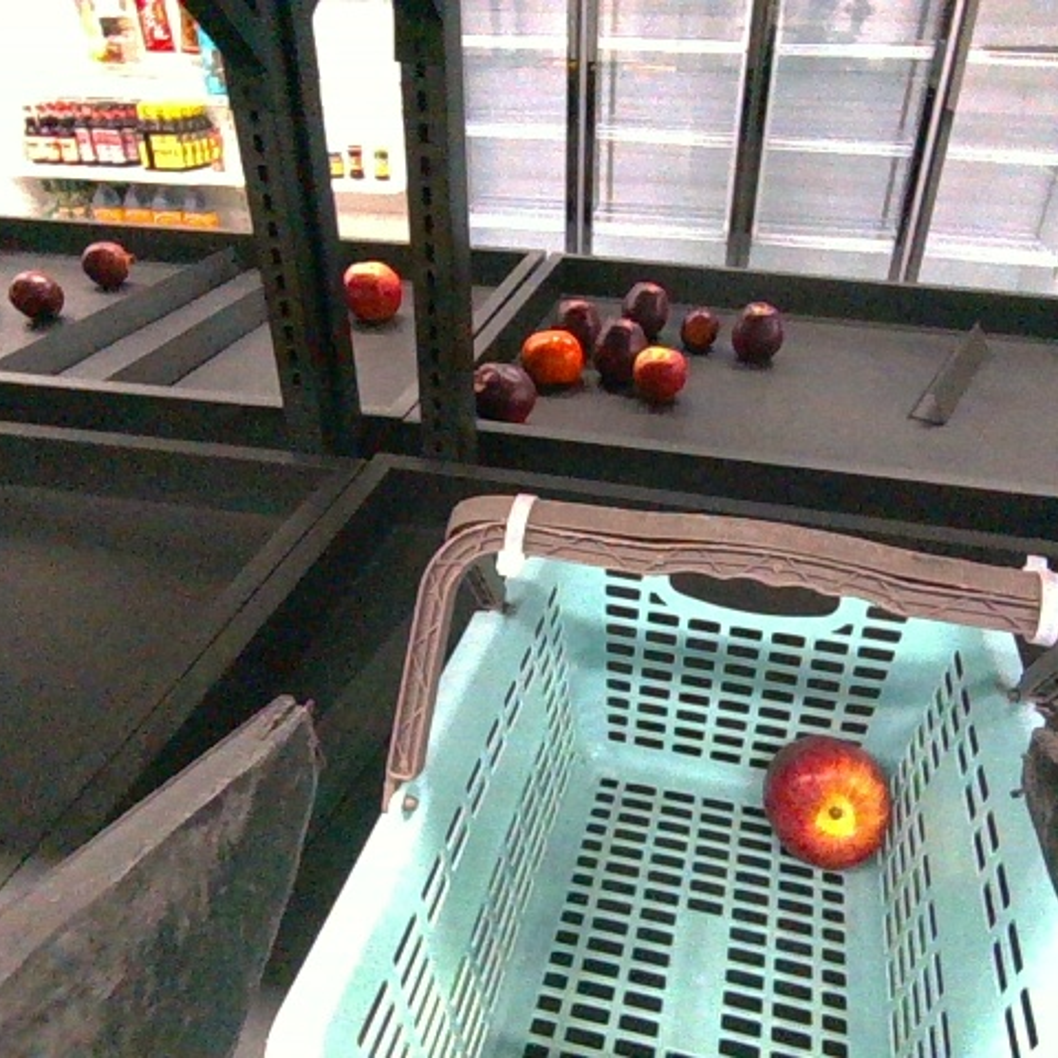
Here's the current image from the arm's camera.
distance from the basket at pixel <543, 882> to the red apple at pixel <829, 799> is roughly 18.3 cm
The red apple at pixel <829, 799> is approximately 7.6 cm in width.
